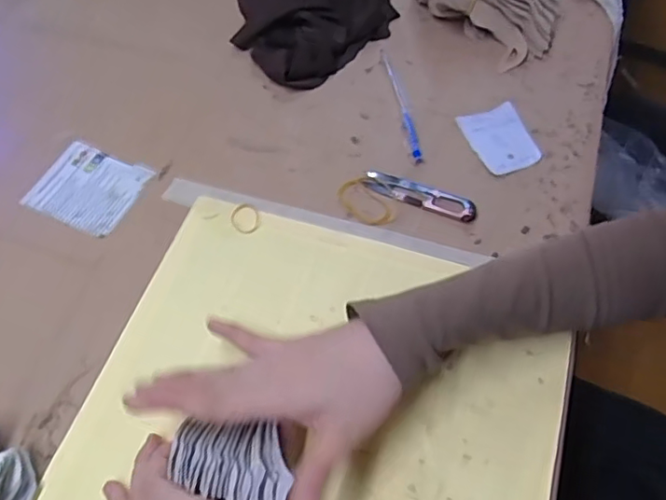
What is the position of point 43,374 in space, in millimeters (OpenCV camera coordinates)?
(-205, 87, 440)

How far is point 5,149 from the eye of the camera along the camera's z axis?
1.770 ft

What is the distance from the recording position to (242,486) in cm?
34.4

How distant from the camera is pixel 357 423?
34.8 cm

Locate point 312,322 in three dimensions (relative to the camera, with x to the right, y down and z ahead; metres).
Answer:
(-0.014, 0.053, 0.443)

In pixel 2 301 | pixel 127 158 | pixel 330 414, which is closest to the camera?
pixel 330 414

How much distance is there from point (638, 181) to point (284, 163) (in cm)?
79.6

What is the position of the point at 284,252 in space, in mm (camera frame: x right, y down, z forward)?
(-38, 1, 475)

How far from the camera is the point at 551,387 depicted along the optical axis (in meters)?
0.408

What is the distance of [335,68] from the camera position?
0.561 m

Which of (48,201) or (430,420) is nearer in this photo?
(430,420)

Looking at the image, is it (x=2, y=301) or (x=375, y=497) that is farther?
(x=2, y=301)

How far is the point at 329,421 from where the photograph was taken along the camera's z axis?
0.343 m

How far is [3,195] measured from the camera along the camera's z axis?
51.1cm

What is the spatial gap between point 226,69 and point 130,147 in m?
0.120

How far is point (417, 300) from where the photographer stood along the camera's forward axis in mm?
366

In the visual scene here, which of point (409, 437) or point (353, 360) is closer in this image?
point (353, 360)

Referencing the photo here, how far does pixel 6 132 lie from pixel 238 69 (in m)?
0.218

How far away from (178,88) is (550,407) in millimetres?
423

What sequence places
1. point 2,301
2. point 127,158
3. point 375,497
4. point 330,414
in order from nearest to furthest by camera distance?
1. point 330,414
2. point 375,497
3. point 2,301
4. point 127,158

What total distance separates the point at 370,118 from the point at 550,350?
0.832 ft

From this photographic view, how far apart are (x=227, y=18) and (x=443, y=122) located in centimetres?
24.3

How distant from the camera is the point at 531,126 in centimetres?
51.2
